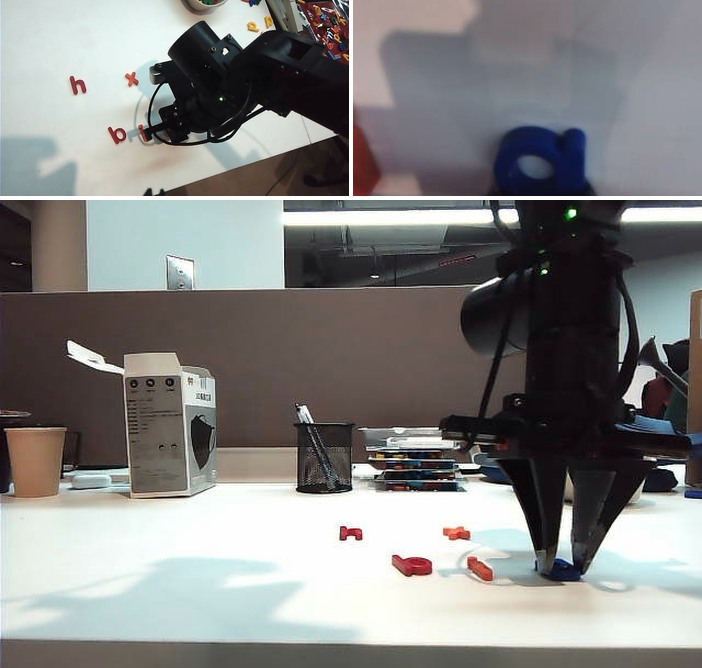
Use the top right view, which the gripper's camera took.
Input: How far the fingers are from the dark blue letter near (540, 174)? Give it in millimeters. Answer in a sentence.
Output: Measured at the fingertips, my distance to the dark blue letter near (540, 174) is 4 millimeters.
